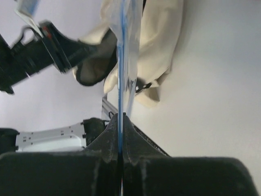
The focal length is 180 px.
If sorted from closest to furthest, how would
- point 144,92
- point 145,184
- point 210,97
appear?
point 145,184, point 210,97, point 144,92

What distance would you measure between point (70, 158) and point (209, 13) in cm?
33.0

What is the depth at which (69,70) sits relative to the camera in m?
0.36

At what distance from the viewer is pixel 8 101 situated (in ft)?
2.36

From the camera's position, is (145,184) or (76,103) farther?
(76,103)

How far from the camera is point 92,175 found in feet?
0.10

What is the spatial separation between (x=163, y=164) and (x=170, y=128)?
377 mm

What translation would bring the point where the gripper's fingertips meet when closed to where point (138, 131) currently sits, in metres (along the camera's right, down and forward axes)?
(0.032, 0.086, 0.393)

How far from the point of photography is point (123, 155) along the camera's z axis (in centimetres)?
7.2

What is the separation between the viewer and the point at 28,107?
75.8 cm

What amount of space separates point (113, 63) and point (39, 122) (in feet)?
1.83

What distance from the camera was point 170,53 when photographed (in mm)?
332

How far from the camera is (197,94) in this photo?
32.3 cm

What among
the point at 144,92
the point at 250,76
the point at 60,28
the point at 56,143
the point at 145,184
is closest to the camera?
the point at 145,184

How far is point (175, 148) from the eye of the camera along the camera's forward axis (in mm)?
385

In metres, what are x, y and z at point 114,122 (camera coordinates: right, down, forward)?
(-0.012, 0.017, 0.122)

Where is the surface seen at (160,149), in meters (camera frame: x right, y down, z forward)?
(0.072, 0.127, 0.438)

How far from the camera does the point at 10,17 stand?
643mm

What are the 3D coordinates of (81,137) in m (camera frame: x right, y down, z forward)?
(-0.148, 0.118, 0.521)

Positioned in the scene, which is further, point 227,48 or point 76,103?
point 76,103

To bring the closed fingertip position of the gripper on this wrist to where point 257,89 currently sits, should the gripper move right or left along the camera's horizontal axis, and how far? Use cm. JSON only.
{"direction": "right", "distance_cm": 17.0}

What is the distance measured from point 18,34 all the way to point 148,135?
0.63 metres

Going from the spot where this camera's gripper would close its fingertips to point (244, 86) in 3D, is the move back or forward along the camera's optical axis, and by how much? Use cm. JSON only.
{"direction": "forward", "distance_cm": 9.5}

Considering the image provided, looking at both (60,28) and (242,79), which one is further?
(60,28)

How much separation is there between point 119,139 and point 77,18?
777mm

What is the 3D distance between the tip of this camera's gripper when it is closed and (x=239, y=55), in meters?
0.20

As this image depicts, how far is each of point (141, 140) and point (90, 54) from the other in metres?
0.32
